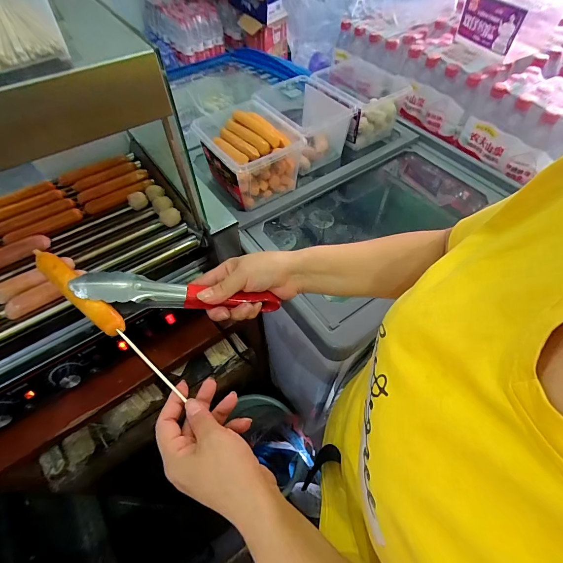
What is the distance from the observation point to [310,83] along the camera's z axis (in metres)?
0.738

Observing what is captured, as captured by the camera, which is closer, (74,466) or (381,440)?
(381,440)

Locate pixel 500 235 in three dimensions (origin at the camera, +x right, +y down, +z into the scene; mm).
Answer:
(169, -35, 240)

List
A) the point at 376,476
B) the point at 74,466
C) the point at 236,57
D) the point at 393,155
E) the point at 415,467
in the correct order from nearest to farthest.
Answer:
the point at 415,467
the point at 376,476
the point at 74,466
the point at 393,155
the point at 236,57

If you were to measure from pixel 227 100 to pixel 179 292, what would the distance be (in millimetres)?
1278

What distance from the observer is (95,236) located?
0.551 meters

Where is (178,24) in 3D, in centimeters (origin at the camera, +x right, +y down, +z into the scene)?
(-67.7, -169.3, 205.5)

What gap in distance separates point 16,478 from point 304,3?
5.171 ft

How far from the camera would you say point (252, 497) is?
0.781 feet

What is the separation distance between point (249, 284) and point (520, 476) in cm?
26.7

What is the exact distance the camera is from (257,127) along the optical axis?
2.030ft

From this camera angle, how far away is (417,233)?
398 millimetres

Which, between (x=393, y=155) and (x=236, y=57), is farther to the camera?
(x=236, y=57)

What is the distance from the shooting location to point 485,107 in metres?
0.722

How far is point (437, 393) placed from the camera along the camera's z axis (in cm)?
20.0

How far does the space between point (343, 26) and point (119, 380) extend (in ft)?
3.712

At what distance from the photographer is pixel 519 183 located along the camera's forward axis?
70.1 centimetres

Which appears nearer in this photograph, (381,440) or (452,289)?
(381,440)

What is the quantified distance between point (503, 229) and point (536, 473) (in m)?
0.170

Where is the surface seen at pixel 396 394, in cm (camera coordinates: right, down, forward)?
(8.2, 8.1, 22.3)

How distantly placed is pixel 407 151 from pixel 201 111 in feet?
3.214

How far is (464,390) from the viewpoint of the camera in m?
0.187

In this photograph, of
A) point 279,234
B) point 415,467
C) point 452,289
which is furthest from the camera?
point 279,234
